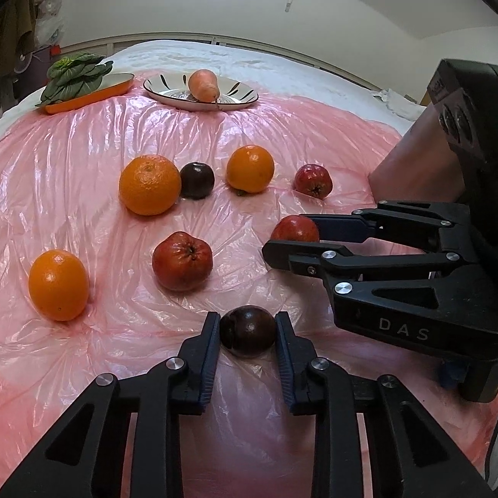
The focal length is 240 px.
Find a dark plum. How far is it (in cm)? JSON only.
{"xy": [248, 335], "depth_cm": 10.0}
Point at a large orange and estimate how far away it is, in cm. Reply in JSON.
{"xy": [149, 185], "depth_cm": 13.8}
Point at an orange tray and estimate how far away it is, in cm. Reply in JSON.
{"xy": [90, 97], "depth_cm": 22.2}
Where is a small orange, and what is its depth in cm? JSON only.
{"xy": [58, 285], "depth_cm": 8.8}
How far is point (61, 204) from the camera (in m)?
0.126
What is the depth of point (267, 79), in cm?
45.2
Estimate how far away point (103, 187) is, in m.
0.146
